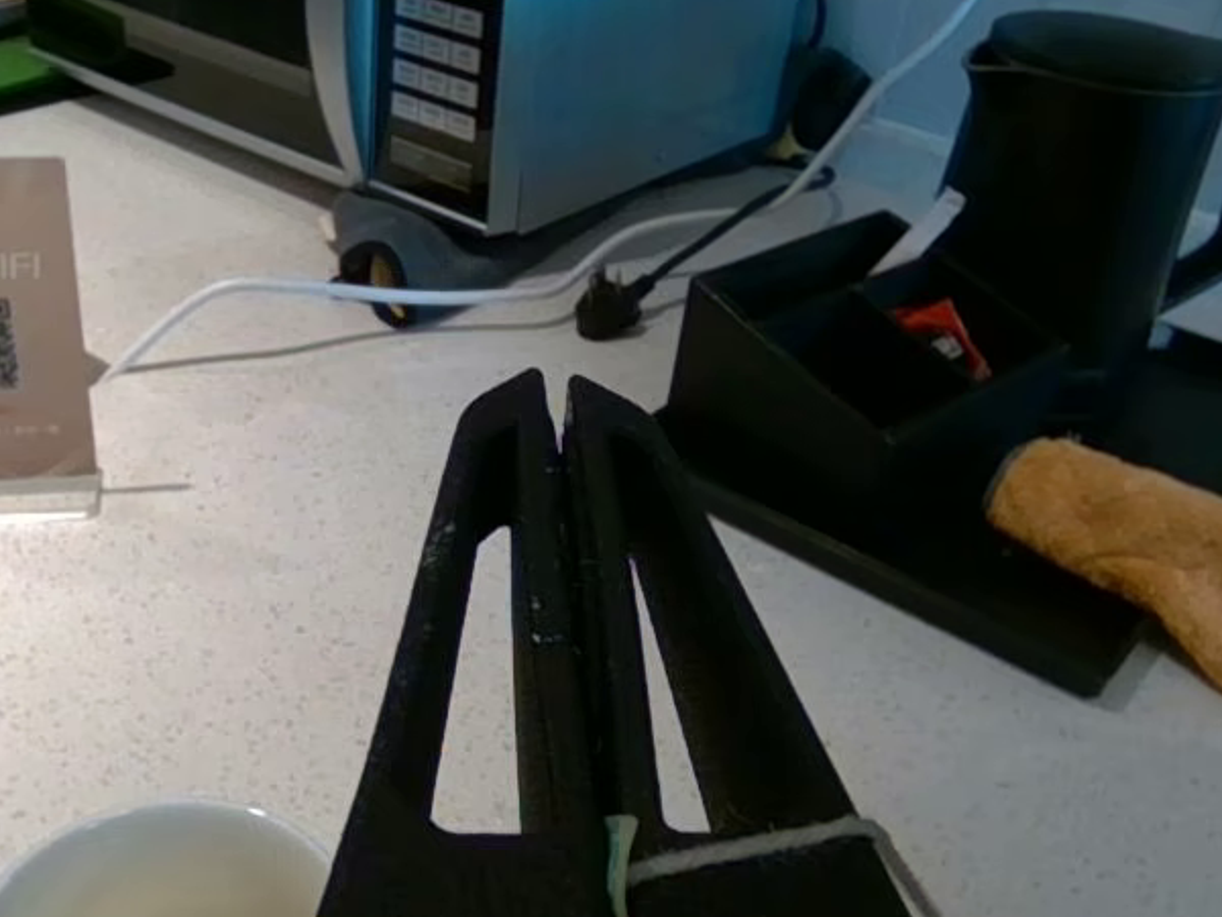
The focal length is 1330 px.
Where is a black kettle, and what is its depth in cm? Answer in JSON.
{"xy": [1104, 90], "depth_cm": 60.5}
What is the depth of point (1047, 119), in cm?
62.7
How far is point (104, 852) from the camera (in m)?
0.32
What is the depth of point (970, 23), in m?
0.89
